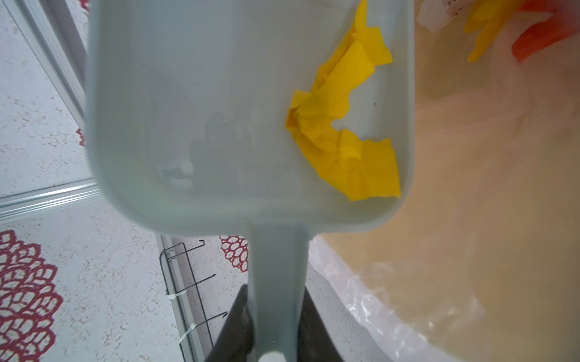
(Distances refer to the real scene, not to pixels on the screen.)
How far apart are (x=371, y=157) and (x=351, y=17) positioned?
6.9 centimetres

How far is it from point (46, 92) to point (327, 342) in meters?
0.462

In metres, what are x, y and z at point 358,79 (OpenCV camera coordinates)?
(0.045, -0.049, 0.106)

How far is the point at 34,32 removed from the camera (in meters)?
0.234

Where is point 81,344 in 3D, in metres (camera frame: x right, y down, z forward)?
(-0.341, 0.275, 0.362)

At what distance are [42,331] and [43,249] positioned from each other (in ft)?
0.469

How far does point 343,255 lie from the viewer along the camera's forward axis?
10.4 cm

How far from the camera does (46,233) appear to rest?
16.68 inches

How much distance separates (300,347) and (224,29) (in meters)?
0.124

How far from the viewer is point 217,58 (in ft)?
0.296

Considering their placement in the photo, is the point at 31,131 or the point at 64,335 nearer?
the point at 31,131

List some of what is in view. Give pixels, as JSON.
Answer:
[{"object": "pale blue dustpan", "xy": [220, 109]}, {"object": "clear liner", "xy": [392, 313]}]

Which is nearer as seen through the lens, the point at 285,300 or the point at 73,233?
the point at 285,300

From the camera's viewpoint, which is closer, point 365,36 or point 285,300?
point 285,300

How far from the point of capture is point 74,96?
0.304 m

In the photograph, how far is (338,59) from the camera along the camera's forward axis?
4.12 inches

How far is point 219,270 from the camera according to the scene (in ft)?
1.606

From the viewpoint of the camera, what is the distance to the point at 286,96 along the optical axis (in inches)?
3.92
